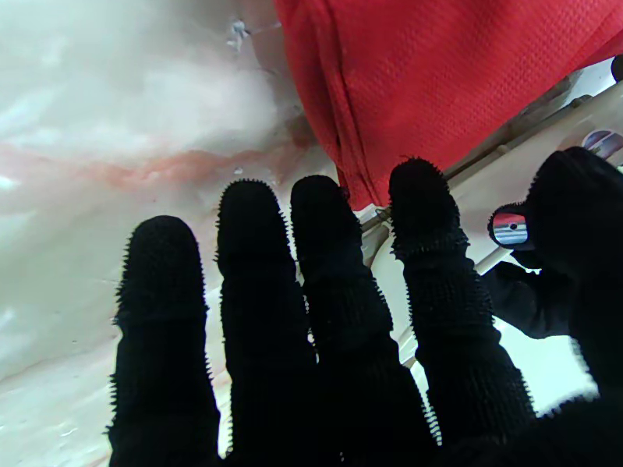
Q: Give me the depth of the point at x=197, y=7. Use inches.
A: around 4.0 in
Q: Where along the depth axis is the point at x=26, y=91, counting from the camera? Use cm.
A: around 9.6 cm
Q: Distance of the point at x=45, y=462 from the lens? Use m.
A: around 0.260 m
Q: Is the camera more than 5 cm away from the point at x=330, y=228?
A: yes
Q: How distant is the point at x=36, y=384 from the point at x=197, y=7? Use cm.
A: around 16.7 cm
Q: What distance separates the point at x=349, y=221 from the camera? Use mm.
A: around 110 mm
